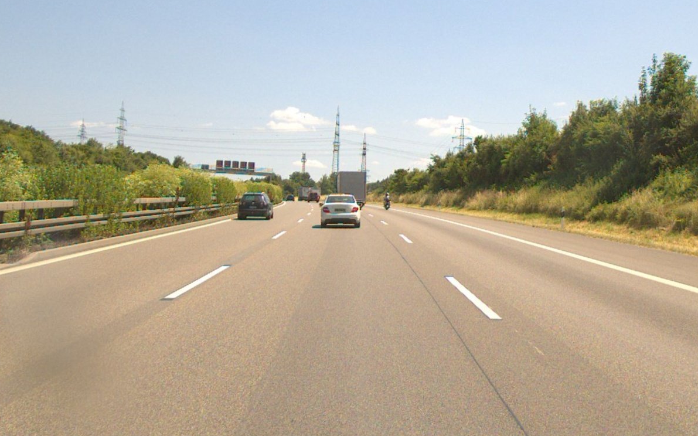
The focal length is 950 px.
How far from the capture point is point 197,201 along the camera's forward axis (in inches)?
1780

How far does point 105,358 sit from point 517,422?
418cm

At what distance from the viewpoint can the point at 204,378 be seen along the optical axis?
25.7ft

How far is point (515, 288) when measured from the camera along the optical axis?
15.6m

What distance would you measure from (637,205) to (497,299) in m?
30.3

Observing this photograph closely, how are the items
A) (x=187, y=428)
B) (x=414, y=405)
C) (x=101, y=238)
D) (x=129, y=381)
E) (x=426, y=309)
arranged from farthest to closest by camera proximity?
(x=101, y=238) > (x=426, y=309) > (x=129, y=381) > (x=414, y=405) > (x=187, y=428)

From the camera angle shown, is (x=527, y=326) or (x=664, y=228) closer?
(x=527, y=326)

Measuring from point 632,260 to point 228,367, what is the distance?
16.4m

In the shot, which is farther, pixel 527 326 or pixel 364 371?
pixel 527 326

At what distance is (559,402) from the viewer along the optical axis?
23.2 ft

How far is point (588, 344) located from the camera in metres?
9.81

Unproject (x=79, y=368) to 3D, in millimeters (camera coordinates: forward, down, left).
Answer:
(8462, 1248, 2347)

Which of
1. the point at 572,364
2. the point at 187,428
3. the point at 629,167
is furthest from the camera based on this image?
the point at 629,167

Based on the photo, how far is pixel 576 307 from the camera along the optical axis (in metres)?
12.9

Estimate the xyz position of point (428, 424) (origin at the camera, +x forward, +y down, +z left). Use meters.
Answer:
(6.29, 1.30, -0.53)

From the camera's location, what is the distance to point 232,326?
10.9 metres

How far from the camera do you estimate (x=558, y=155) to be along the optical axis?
231ft

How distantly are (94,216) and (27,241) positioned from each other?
18.5 ft

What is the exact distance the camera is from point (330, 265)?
65.9 ft

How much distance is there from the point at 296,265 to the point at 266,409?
13293 mm

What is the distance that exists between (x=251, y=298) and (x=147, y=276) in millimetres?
4225

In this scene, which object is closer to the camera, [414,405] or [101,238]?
[414,405]

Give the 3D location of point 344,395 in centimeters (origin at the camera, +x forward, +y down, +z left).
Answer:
(721, 128, 3)
